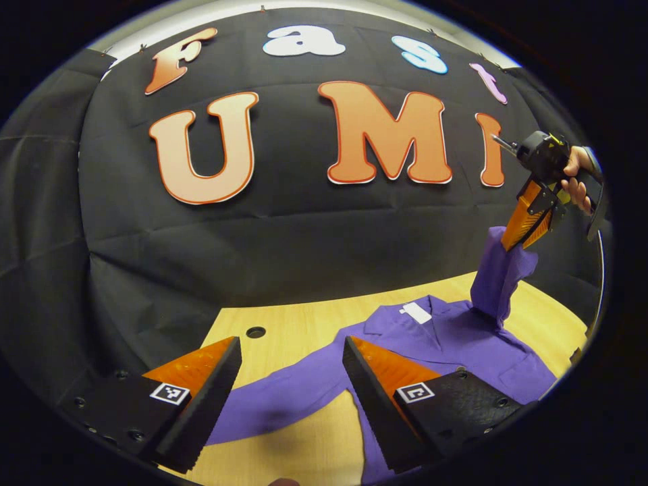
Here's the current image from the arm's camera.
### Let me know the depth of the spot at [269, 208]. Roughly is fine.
The camera is 0.54 meters from the spot at [269, 208].

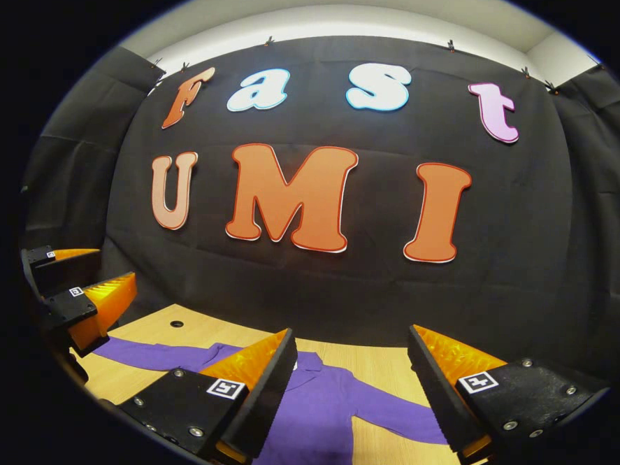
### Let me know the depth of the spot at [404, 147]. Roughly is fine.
The camera is 0.49 meters from the spot at [404, 147].

